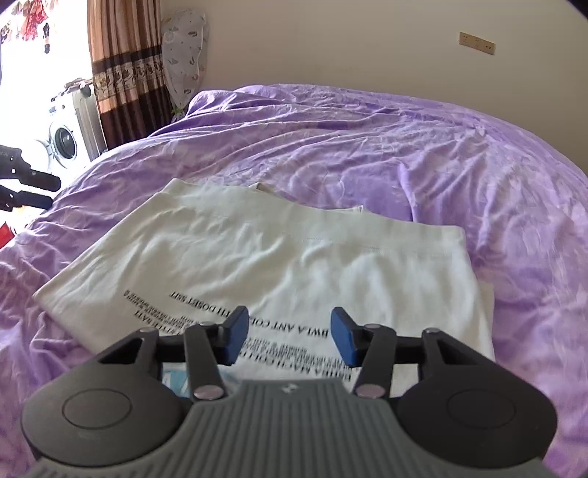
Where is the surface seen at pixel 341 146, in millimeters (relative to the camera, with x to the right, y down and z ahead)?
(106, -208, 537)

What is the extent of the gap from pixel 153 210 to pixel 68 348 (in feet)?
0.799

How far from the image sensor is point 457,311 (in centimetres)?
23.7

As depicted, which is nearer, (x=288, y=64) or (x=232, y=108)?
(x=232, y=108)

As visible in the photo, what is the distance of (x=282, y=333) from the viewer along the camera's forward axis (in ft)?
0.791

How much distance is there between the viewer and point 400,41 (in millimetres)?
1253

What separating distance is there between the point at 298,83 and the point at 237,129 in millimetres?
1357

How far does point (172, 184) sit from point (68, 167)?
2.087m

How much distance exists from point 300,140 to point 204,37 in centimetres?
166.9

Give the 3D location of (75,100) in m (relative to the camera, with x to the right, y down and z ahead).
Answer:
(-1.530, -1.046, 1.302)

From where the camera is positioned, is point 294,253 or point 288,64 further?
point 288,64

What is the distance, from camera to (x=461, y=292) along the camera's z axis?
25.1 cm

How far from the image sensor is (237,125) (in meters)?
0.630

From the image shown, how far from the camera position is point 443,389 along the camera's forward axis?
52mm

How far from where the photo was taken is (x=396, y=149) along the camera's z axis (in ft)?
1.759

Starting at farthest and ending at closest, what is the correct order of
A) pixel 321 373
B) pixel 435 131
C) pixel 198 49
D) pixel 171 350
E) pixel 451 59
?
1. pixel 198 49
2. pixel 451 59
3. pixel 435 131
4. pixel 321 373
5. pixel 171 350

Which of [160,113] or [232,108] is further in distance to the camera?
[160,113]

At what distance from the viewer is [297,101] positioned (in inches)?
32.44

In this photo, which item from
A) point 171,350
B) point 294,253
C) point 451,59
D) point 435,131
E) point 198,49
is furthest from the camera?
point 198,49

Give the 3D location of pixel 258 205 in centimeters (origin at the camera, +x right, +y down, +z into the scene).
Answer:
(-4.4, -5.8, 37.9)

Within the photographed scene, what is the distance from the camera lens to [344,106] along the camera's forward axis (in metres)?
0.808

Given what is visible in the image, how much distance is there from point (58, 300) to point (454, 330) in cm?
42.4

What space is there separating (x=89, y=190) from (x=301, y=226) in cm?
40.5
